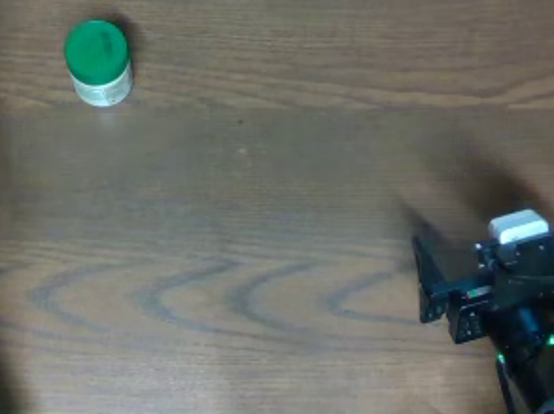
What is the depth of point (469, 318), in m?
0.755
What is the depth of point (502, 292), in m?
0.740
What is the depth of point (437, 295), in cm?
75.5
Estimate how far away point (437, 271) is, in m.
0.765
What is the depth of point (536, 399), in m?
0.692
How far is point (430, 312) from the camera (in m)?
0.773
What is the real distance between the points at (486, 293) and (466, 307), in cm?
2.2
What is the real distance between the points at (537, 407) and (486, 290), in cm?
10.3
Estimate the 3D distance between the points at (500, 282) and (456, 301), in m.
0.041
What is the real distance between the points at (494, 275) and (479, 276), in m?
0.013
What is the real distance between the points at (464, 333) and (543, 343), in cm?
11.3
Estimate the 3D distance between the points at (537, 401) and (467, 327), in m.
0.094
